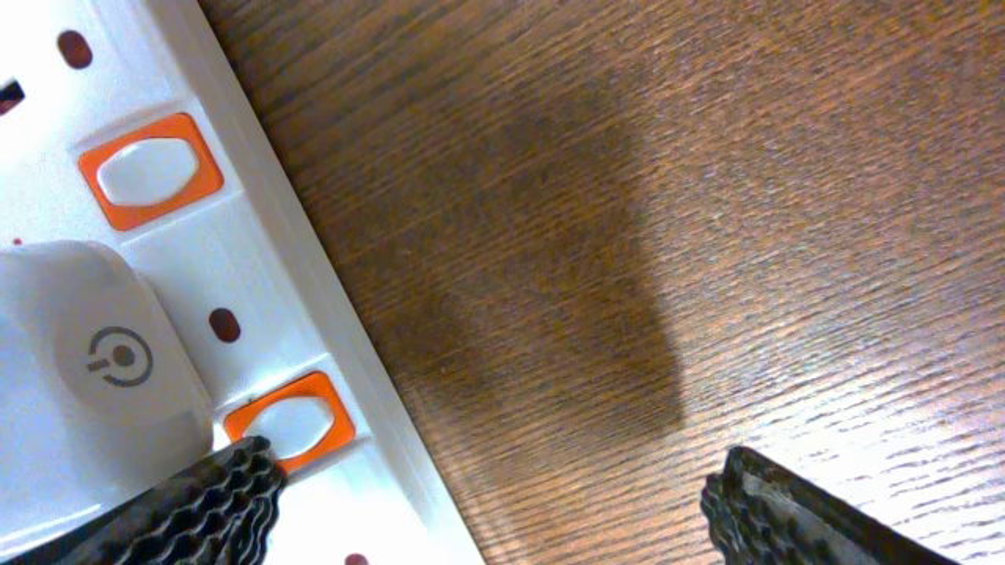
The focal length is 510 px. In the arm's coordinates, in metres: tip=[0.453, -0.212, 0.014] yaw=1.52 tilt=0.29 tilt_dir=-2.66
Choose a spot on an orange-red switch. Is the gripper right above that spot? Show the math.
Orange-red switch: pixel (288, 424)
Going straight down, the gripper lands at: (512, 418)
Offset right in the picture ≈ -0.040 m
Offset up in the picture ≈ 0.006 m
Picture right, in the arm's axes = (cos(yaw), sin(yaw)) = (cos(1.52), sin(1.52)) = (0.051, 0.999)
Picture up, in the arm's axes = (-sin(yaw), cos(yaw)) = (-0.999, 0.051)
Move = offset right × picture right + offset up × picture up = -0.040 × (0.051, 0.999) + 0.006 × (-0.999, 0.051) = (-0.008, -0.040) m
Target = tip + move = (0.453, -0.212) + (-0.008, -0.040) = (0.445, -0.252) m
Length of the move = √((-0.008)² + (-0.040)²) = 0.041 m
Lined up (within 0.02 m)? 0.041 ≥ 0.02, so no
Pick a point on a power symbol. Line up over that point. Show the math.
Power symbol: pixel (123, 357)
Going straight down, the gripper lands at: (512, 418)
Offset right in the picture ≈ -0.052 m
Offset up in the picture ≈ 0.026 m
Picture right, in the arm's axes = (cos(yaw), sin(yaw)) = (cos(1.52), sin(1.52)) = (0.051, 0.999)
Picture up, in the arm's axes = (-sin(yaw), cos(yaw)) = (-0.999, 0.051)
Move = offset right × picture right + offset up × picture up = -0.052 × (0.051, 0.999) + 0.026 × (-0.999, 0.051) = (-0.029, -0.051) m
Target = tip + move = (0.453, -0.212) + (-0.029, -0.051) = (0.424, -0.263) m
Length of the move = √((-0.029)² + (-0.051)²) = 0.059 m
Already lined up (within 0.02 m)? 0.059 ≥ 0.02, so no
